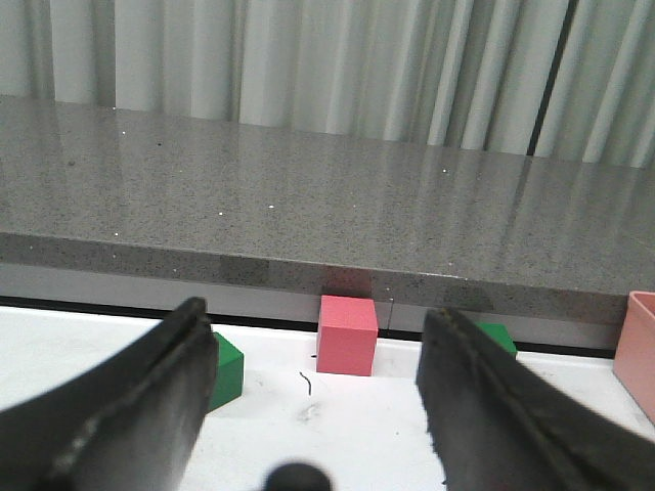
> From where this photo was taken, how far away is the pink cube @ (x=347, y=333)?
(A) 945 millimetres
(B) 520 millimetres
B
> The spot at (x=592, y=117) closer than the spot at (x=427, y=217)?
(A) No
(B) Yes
A
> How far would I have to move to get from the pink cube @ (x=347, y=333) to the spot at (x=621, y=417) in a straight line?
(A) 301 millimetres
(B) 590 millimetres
A
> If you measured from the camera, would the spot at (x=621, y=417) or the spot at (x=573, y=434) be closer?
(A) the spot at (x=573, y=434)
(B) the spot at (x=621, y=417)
A
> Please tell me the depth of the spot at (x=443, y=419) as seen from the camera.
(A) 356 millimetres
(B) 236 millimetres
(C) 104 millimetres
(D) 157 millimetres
C
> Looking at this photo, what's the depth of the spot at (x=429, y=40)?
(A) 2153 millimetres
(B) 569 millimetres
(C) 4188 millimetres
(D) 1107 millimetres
D
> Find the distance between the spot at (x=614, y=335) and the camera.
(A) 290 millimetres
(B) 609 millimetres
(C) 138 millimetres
B
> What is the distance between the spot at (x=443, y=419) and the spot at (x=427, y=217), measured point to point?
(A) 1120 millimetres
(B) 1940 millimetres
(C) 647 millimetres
C
